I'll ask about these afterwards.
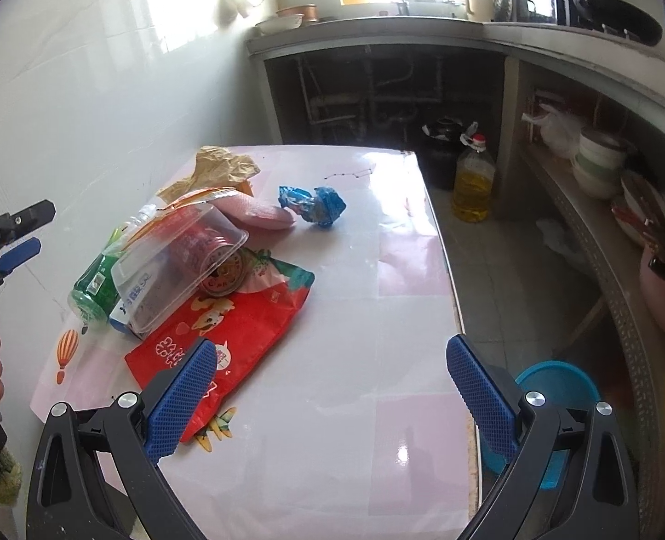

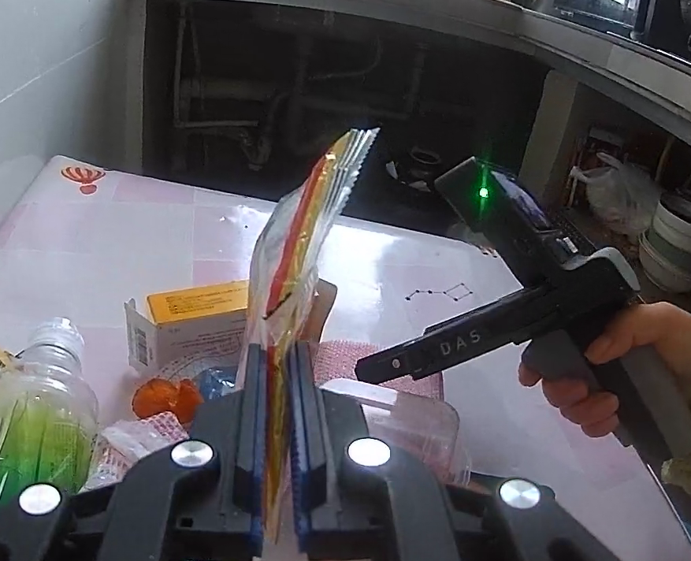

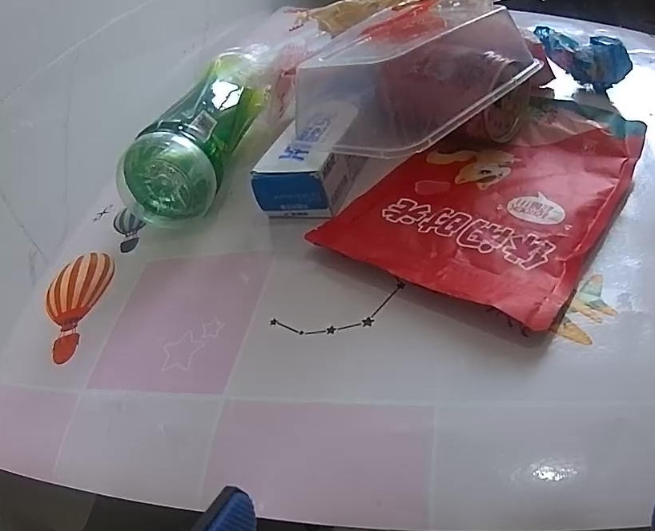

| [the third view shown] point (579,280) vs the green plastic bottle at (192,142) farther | green plastic bottle at (192,142) |
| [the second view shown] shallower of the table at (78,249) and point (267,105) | table at (78,249) |
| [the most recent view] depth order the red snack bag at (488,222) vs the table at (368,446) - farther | red snack bag |
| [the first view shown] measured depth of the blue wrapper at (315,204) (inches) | 13.5 |
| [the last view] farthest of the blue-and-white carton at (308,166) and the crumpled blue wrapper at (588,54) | crumpled blue wrapper |
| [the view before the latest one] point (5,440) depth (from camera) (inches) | 7.5 |
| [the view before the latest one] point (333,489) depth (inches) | 3.1 |
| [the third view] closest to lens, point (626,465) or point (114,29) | point (626,465) |
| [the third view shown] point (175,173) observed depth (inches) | 11.8 |
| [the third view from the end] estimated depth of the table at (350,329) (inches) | 10.0 |
